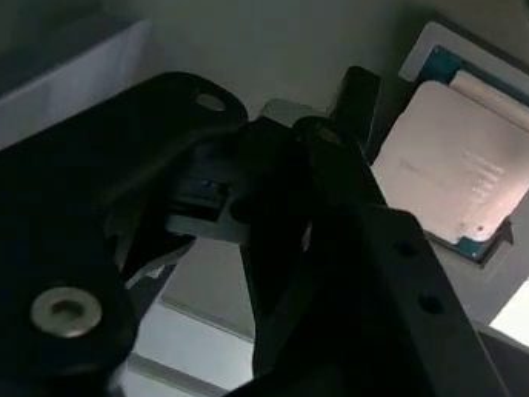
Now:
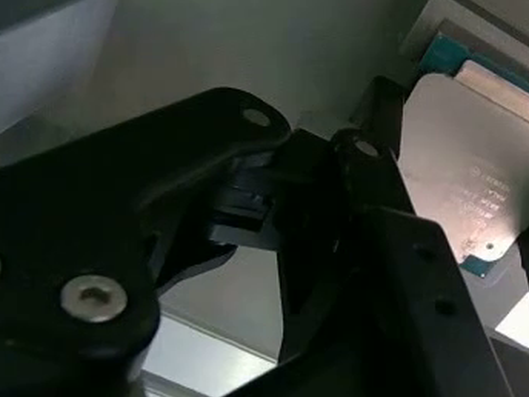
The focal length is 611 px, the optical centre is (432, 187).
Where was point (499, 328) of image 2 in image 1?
[494, 324]
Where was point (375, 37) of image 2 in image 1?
[377, 61]
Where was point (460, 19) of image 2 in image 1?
[451, 44]
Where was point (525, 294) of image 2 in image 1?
[519, 289]
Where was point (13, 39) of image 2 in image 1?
[65, 74]
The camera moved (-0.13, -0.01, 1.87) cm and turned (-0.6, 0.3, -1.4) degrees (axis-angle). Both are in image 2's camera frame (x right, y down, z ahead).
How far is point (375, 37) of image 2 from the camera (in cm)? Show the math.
Same point in image 1: (377, 61)
Lens distortion: small
With the camera's turn undone = (377, 61) rotated by (0.6, -0.3, 1.4) degrees = (377, 53)
Parallax in y = 53 − 37 = 16 px
Pixels from centre = 53 − 187 = -134 px
Depth = (focal length × move down − pixels from centre × move ahead) / parallax = (611 × (-0.01) − (-134) × 1.87) / 16 = (-6.11 − (-250.58)) / 16 = 244.47 / 16 = 15.3 cm
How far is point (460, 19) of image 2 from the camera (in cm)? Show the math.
Same point in image 1: (451, 44)
Lens distortion: small
With the camera's turn undone = (451, 44) rotated by (0.6, -0.3, 1.4) degrees = (451, 38)
Parallax in y = 38 − 19 = 19 px
Pixels from centre = 38 − 187 = -149 px
Depth = (focal length × move down − pixels from centre × move ahead) / parallax = (611 × (-0.01) − (-149) × 1.87) / 19 = (-6.11 − (-278.63)) / 19 = 272.52 / 19 = 14.3 cm
